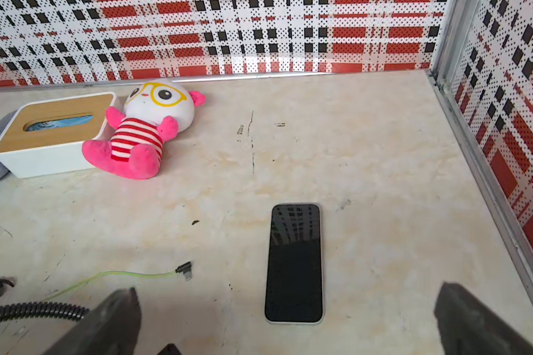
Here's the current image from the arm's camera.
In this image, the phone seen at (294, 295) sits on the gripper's right.
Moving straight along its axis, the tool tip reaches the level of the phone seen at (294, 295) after 203 millimeters.
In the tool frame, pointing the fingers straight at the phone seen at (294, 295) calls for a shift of 11 millimeters to the right and 250 millimeters down.
